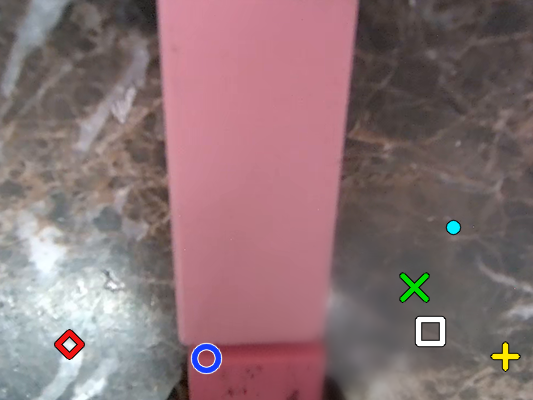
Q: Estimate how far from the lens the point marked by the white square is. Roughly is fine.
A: roughly 4 inches
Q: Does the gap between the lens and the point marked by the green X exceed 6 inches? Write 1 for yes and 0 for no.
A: 0
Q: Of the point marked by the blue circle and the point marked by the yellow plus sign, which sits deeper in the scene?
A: the point marked by the yellow plus sign
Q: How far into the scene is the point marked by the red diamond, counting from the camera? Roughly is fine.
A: roughly 3 inches
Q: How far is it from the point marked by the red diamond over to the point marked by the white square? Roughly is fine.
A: roughly 4 inches
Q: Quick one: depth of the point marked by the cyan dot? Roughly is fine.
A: roughly 3 inches
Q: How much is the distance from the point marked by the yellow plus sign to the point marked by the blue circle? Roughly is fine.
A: roughly 3 inches
